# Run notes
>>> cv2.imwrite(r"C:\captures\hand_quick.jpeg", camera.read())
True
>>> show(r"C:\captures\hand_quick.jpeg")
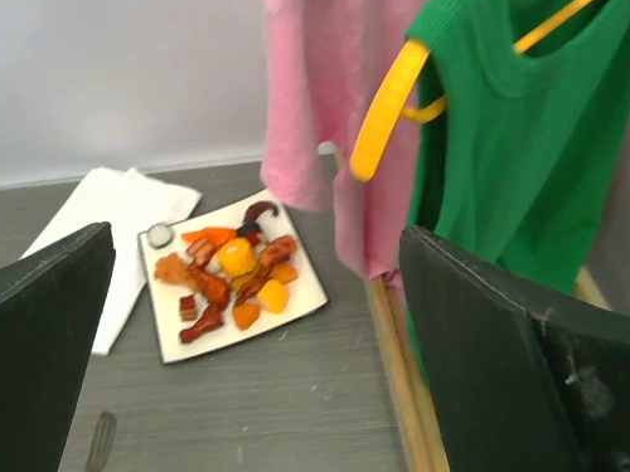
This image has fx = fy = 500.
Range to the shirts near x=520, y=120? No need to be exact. 30 cm.
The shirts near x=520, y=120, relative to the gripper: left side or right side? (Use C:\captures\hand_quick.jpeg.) Right.
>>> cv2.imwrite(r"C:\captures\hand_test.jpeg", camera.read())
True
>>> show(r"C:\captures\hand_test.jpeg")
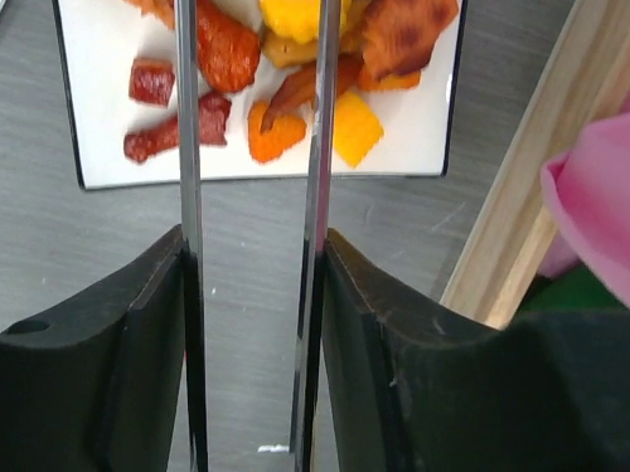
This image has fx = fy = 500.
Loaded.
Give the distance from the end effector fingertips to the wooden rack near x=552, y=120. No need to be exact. 22 cm.
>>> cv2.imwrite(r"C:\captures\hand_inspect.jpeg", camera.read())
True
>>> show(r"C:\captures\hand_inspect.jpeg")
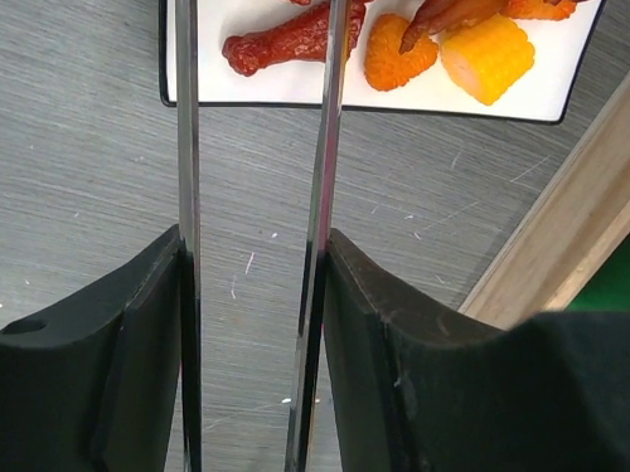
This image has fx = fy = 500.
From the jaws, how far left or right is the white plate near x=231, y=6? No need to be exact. Left: 1 cm.
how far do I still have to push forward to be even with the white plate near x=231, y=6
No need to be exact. 11 cm.
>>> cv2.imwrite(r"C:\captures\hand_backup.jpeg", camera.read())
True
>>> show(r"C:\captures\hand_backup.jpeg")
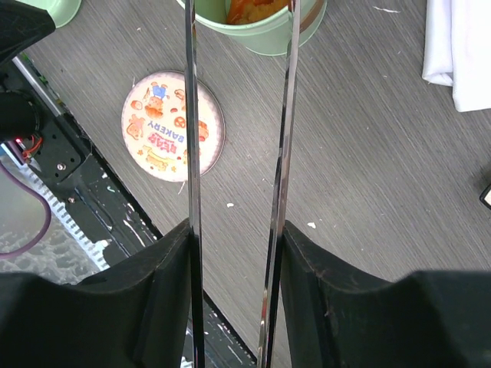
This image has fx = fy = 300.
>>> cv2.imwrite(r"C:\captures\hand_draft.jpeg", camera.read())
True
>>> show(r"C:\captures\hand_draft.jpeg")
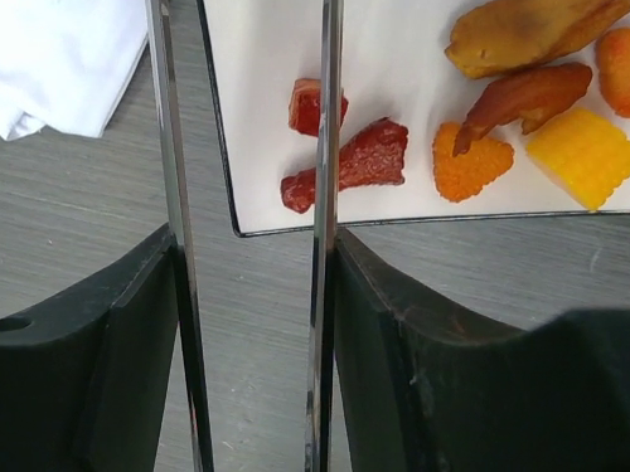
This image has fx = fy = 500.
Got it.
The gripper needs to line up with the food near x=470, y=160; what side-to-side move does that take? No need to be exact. Right: 9 cm.
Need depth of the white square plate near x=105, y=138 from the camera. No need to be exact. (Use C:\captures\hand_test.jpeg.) 27 cm.
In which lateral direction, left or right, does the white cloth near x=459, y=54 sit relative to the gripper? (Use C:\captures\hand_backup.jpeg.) Right.
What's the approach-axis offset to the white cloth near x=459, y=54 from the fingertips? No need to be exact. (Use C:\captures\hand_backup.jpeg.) 19 cm.
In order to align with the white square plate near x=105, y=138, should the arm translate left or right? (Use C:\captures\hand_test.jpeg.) Left.
